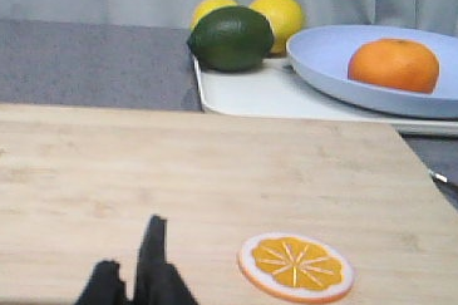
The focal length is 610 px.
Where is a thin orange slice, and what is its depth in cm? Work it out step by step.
Pixel: (298, 269)
Edges: (241, 249), (350, 286)
Size in pixels = √((350 − 241)² + (286 − 249)²) = 115 px
Actual size ≈ 5.7 cm
Distance = focal length × actual size ÷ size in pixels = 610 × 5.7 ÷ 115 = 30.2 cm
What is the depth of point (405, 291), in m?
0.31
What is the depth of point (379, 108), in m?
0.54
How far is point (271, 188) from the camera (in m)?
0.40
